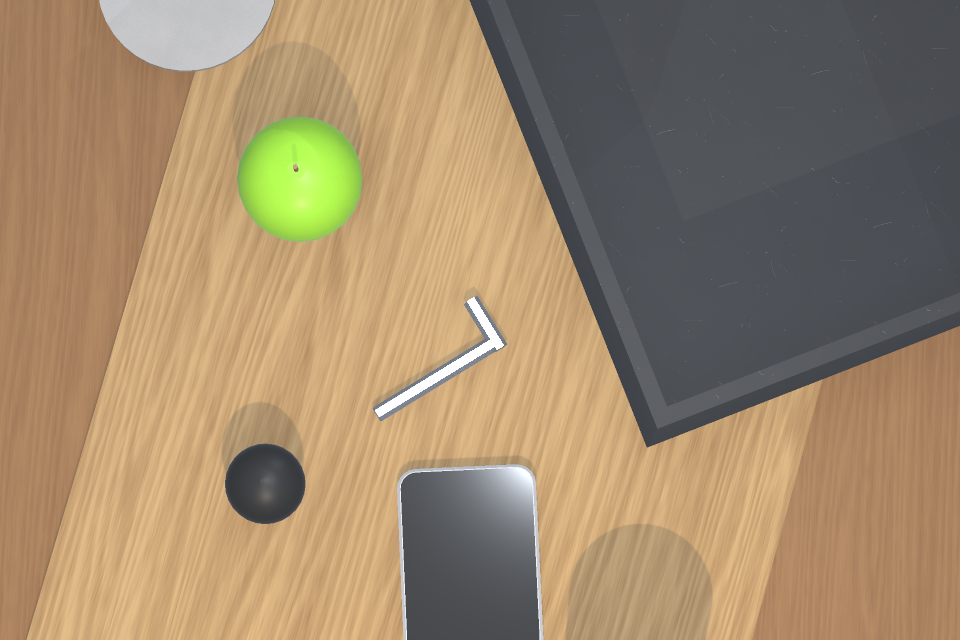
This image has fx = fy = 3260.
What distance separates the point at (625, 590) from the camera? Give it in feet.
5.7ft
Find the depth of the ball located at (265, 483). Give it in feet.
5.6ft
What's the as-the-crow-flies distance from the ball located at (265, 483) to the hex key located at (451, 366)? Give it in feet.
0.4ft
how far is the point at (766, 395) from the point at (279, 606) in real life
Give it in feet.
0.9ft
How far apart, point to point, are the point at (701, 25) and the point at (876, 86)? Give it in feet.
0.3ft
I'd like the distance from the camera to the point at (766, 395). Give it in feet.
5.6ft
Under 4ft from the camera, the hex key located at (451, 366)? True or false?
False
